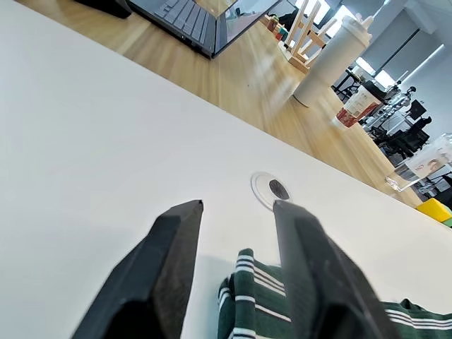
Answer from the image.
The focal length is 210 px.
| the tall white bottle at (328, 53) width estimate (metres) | 0.076 |
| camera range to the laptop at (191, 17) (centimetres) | 48.4 |
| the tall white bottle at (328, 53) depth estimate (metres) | 0.511 |
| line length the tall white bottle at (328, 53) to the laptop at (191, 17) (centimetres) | 32.9 |
